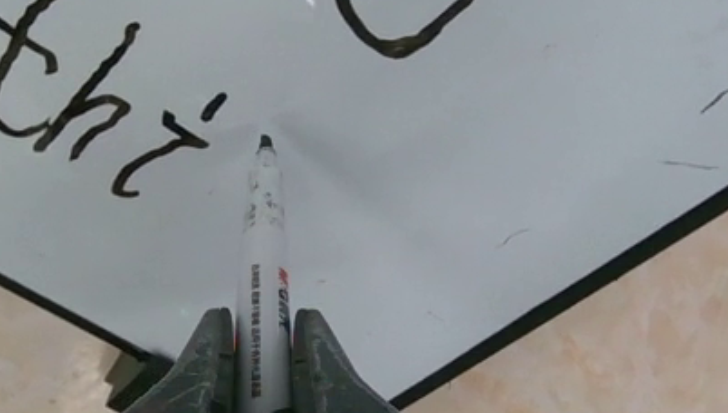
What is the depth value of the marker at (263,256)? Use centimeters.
I'd say 14.5 cm.
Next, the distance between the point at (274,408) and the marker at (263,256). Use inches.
About 2.0 in, straight-line.
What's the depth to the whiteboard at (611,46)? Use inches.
The camera is 6.7 in from the whiteboard at (611,46).
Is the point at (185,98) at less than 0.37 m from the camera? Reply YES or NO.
YES
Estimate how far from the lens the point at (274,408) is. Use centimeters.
Around 9.8 cm.
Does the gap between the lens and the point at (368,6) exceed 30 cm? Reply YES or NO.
NO
